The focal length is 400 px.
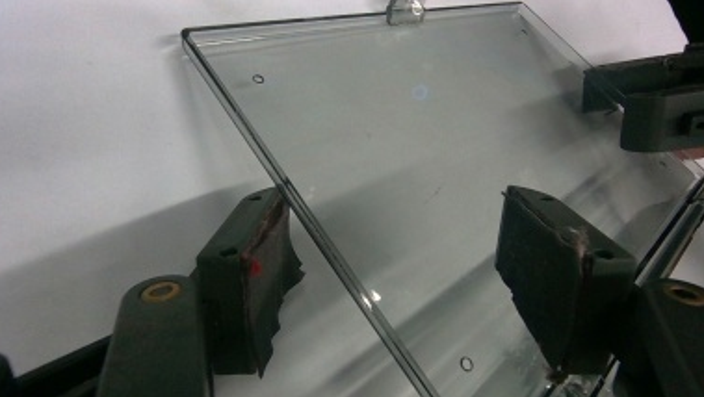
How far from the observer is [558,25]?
23.6 cm

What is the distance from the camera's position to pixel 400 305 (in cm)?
12.4

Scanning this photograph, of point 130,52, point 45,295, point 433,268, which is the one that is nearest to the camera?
point 45,295

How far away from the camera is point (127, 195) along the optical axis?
9.5 centimetres

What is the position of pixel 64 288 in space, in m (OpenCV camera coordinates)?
(-0.060, 0.019, 0.084)

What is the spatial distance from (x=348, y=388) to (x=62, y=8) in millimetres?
121

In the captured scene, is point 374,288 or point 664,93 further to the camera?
point 664,93

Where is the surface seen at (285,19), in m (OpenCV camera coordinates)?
(-0.022, -0.059, 0.134)

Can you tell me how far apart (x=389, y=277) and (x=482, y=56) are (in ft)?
0.39

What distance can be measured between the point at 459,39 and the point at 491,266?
102mm

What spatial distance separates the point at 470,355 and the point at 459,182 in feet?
0.20

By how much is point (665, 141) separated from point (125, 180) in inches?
7.43

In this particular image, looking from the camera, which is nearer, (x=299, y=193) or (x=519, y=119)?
(x=299, y=193)

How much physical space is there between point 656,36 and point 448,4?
0.25 m

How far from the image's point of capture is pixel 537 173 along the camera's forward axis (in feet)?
0.59

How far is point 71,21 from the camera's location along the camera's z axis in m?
0.10

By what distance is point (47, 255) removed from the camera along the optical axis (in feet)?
0.28

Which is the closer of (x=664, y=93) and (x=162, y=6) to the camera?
(x=162, y=6)

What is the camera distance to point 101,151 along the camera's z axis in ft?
0.31

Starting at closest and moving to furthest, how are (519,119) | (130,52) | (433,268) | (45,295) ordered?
1. (45,295)
2. (130,52)
3. (433,268)
4. (519,119)

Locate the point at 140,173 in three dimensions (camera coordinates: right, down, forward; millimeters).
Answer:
(-51, -6, 98)

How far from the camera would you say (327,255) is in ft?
0.37

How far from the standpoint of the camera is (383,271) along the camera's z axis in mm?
124
